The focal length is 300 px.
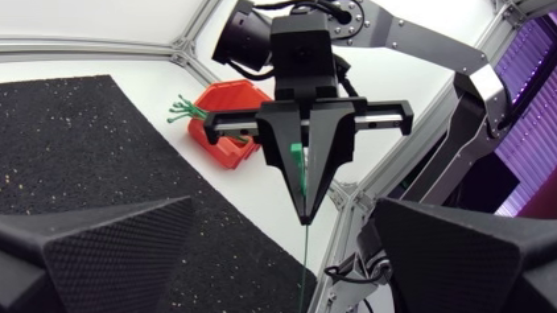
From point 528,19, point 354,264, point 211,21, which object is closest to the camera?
point 354,264

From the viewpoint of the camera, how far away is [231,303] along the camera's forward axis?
36.1 centimetres

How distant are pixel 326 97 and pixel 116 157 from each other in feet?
1.160

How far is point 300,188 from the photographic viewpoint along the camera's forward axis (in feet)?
0.562

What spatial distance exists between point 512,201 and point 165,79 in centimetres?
292.5

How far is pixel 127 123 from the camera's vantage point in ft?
1.619

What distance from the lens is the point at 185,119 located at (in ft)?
2.180

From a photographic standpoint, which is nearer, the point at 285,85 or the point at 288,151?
the point at 288,151

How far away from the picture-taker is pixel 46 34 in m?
0.447

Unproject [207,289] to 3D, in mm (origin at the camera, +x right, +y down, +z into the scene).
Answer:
(-91, 174, 355)

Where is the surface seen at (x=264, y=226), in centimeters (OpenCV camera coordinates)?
(-2.6, 13.2, 55.3)

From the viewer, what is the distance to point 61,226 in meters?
0.047

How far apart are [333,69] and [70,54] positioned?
0.594 m

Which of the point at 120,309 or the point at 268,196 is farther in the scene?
the point at 268,196

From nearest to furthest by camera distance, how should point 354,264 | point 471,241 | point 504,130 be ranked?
point 471,241
point 504,130
point 354,264

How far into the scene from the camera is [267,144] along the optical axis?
0.730 ft

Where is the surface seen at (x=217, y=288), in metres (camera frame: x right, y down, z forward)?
(-0.081, 0.177, 0.366)

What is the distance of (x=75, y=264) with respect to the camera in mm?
46

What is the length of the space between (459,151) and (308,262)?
0.336 meters

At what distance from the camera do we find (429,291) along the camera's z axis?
6.8cm

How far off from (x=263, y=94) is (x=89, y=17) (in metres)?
0.481

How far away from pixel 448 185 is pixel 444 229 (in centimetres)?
37.5
